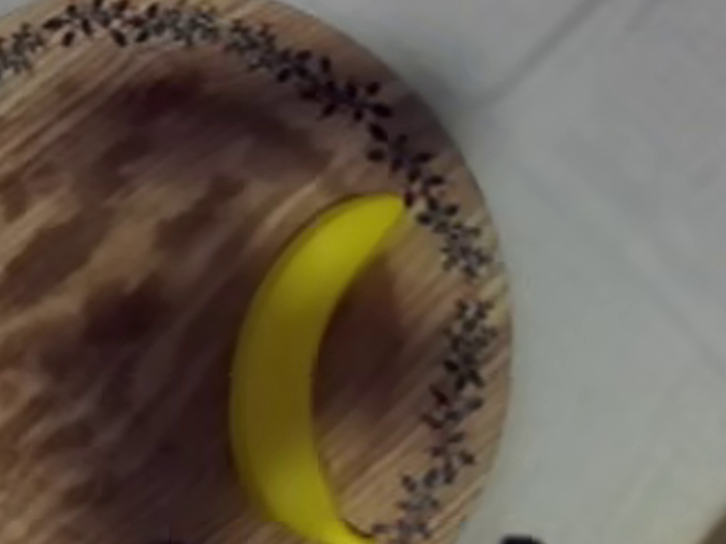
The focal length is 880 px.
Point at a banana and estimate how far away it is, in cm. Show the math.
Pixel: (328, 253)
Edge pixels: (297, 530), (324, 213)
Size in pixels = √((324 - 297)² + (530 - 213)²) = 318 px
Physical size ≈ 12.2 cm
Distance = focal length · physical size / size in pixels = 880 · 12.2 / 318 = 33.8 cm
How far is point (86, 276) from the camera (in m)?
0.344
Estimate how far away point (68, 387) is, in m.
0.345
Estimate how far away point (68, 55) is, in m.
0.334
